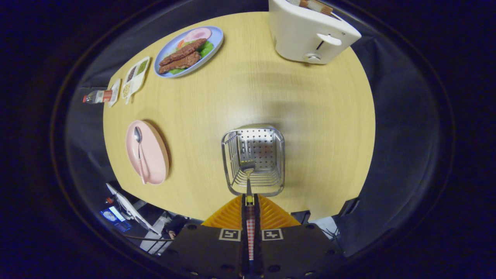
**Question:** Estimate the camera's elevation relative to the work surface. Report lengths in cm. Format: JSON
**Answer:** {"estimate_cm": 24.3}

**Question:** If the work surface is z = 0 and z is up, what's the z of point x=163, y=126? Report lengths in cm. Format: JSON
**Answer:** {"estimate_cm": 0.0}

